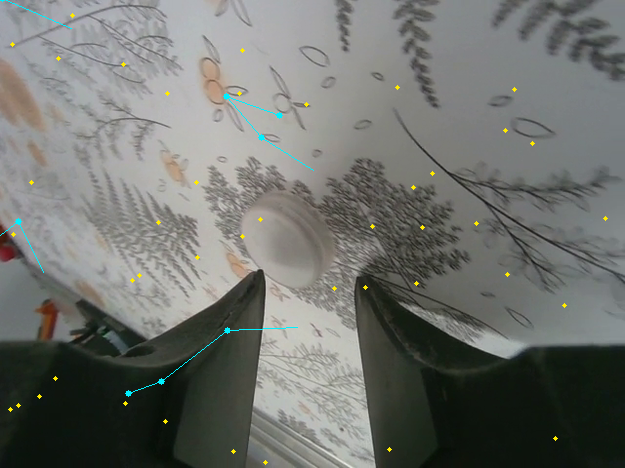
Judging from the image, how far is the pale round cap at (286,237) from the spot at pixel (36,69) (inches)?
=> 7.3 inches.
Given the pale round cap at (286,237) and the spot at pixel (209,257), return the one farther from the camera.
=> The spot at pixel (209,257).
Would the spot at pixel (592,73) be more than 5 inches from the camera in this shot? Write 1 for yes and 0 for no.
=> 0
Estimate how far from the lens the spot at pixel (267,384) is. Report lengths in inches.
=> 10.8 inches.
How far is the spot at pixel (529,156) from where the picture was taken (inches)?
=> 3.5 inches.
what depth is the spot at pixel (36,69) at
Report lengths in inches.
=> 8.5 inches.
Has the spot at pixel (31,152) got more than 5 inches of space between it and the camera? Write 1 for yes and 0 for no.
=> 1
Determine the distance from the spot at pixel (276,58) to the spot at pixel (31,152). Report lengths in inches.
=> 11.1 inches.
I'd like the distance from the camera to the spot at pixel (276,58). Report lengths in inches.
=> 4.6 inches.
